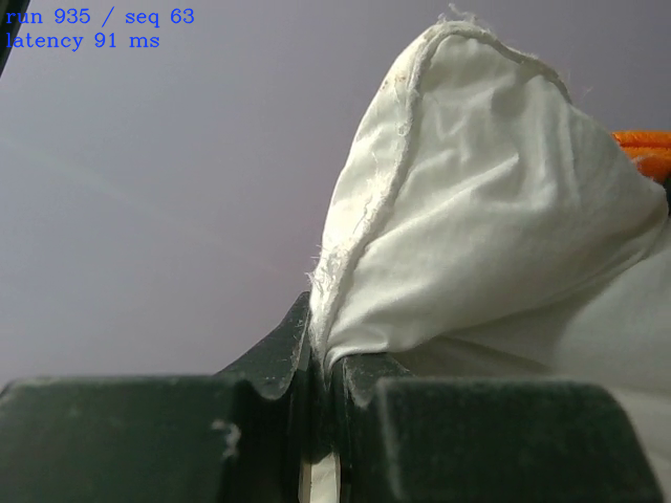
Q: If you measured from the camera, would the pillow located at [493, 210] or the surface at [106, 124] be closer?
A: pillow located at [493, 210]
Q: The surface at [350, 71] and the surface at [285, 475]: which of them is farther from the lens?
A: surface at [350, 71]
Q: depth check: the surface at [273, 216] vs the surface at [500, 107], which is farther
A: surface at [273, 216]
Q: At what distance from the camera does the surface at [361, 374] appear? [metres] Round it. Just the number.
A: 0.08
